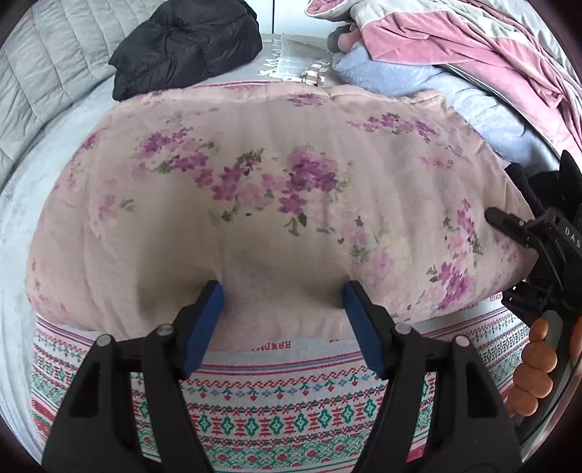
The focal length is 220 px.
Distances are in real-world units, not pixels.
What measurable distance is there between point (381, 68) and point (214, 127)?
0.299m

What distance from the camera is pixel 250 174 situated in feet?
0.451

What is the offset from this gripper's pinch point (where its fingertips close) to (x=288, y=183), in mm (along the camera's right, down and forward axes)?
(4, -64, 4)

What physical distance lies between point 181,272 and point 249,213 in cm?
5.0

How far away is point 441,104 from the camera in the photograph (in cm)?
24.0

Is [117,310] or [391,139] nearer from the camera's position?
[117,310]

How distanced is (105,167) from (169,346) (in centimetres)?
16.4

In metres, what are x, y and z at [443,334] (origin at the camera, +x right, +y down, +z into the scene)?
(0.127, 0.082, 0.128)

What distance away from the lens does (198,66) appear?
14.01 inches

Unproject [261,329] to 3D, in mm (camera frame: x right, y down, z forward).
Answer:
(-11, 52, 111)

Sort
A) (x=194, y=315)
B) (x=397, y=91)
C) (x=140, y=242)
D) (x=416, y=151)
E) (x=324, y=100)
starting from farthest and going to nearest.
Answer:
1. (x=397, y=91)
2. (x=324, y=100)
3. (x=416, y=151)
4. (x=140, y=242)
5. (x=194, y=315)

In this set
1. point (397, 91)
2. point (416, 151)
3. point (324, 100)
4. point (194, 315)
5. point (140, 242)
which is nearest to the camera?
point (194, 315)

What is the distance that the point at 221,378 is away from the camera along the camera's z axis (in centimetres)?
12.7

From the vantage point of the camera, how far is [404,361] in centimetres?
5.4

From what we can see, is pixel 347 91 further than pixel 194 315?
Yes

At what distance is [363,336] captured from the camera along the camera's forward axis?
81 millimetres

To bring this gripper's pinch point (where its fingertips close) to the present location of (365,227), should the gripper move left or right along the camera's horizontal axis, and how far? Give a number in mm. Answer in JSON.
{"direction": "right", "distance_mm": 48}

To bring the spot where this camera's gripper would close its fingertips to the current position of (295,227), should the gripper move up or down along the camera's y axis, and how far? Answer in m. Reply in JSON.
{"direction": "up", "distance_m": 0.037}

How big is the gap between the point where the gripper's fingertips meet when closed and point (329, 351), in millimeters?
65

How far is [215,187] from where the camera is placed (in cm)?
13.2

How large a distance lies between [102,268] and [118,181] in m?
0.069

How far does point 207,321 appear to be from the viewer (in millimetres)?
85

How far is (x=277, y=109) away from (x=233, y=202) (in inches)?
4.53

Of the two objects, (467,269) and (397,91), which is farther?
(397,91)

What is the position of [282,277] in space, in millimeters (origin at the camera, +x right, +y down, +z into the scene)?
(0, 23, 112)

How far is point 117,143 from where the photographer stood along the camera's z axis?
0.518 feet

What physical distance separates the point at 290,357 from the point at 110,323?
123 mm
